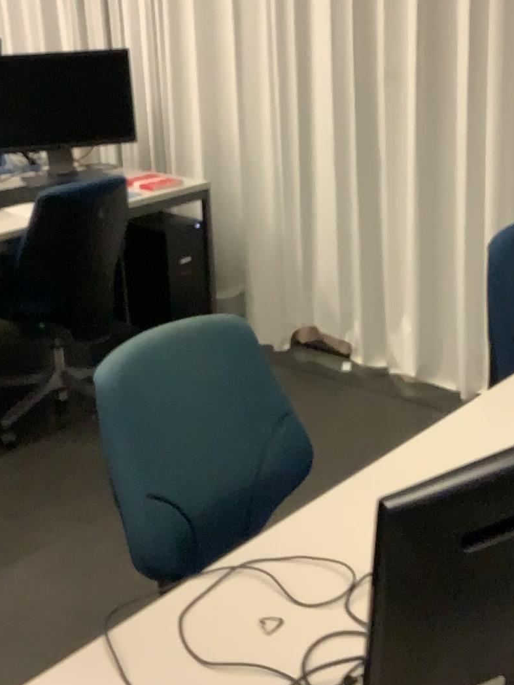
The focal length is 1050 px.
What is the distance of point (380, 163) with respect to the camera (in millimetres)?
3697

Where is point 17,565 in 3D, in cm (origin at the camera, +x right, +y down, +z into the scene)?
(-63, 59, 286)

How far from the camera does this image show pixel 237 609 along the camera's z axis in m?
1.36

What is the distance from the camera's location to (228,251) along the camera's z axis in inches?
171

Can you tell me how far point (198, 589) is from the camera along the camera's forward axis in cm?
141

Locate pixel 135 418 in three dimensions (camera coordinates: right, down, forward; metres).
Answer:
(-0.19, 0.12, 1.65)

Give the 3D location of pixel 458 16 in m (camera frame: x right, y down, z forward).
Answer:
(0.65, -1.05, 3.30)

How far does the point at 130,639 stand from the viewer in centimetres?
131

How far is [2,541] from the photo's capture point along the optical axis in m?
3.00

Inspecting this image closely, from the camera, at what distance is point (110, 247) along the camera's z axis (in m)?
3.52

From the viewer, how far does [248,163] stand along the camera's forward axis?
4141mm

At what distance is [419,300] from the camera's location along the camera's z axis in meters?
3.76

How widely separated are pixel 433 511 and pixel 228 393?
1.00 metres
